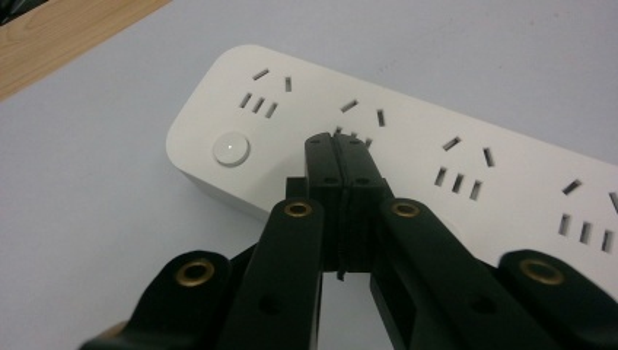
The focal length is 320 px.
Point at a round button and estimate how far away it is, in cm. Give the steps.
Position in the image: (232, 149)
Endpoints: (216, 156), (246, 141)
Apparent span = √((246 − 216)² + (156 − 141)²) = 34 px
Physical span ≈ 1.4 cm
Depth = focal length × physical span / apparent span = 320 × 1.4 / 34 = 13.2 cm
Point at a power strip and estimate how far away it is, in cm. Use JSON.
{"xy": [521, 194], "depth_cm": 11.4}
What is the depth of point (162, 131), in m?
0.177
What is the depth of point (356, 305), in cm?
13.4
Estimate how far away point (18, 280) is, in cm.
15.4
